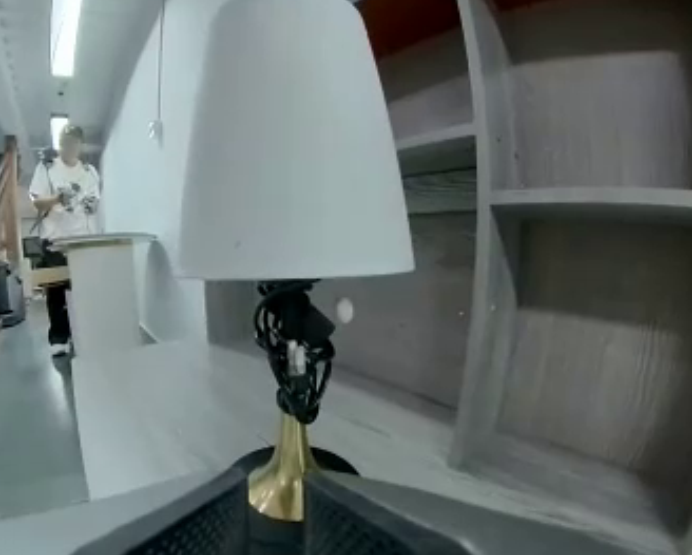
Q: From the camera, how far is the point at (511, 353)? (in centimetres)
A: 38.2 cm.
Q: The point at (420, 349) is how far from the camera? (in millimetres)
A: 479 mm.
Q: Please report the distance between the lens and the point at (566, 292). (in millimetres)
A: 344 mm.
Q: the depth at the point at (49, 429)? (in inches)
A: 33.2 in.
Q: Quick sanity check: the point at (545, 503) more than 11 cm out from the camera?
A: Yes.
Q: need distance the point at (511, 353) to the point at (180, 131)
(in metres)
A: 1.425 m.
